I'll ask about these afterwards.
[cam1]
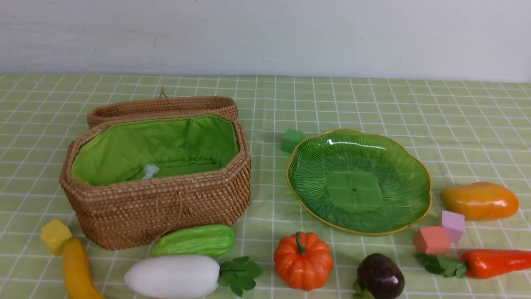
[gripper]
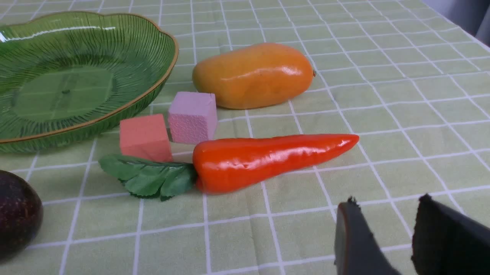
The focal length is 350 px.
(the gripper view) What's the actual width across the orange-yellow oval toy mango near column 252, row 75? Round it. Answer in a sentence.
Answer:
I'd estimate 6 cm.
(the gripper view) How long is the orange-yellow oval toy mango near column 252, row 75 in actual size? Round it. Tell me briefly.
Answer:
Estimated 12 cm.
